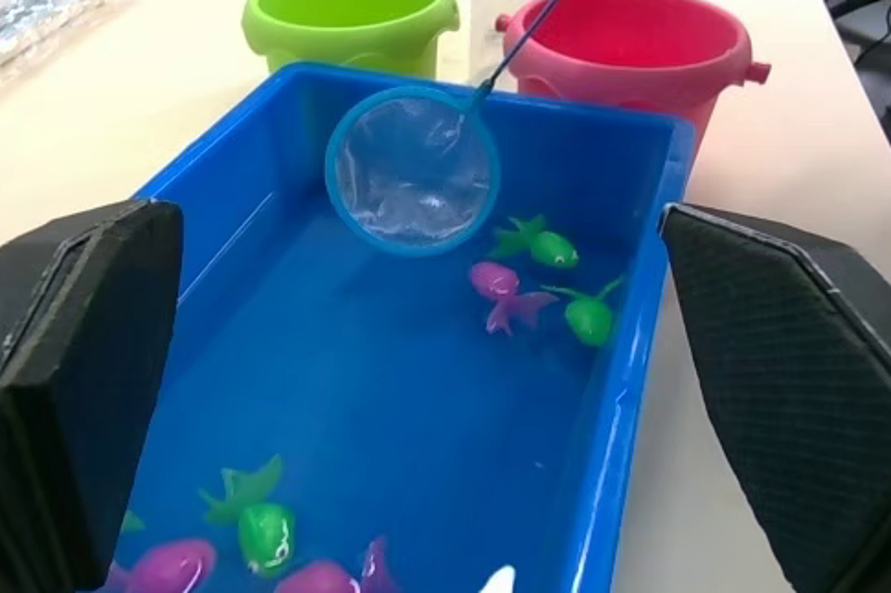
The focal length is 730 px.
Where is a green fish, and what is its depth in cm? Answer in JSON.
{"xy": [550, 248], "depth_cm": 30.2}
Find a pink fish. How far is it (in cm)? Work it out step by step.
Location: (491, 279)
Endpoints: (472, 284), (535, 322)
Size in the image = sqrt((535 - 472)**2 + (322 - 284)**2) = 74 px
Physical size ~ 3.0 cm
Distance from the camera = focal length * physical size / size in the image = 730 * 3.0 / 74 = 29.6 cm
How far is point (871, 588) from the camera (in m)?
0.06
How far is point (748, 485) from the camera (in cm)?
8.0
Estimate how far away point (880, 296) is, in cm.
6.6
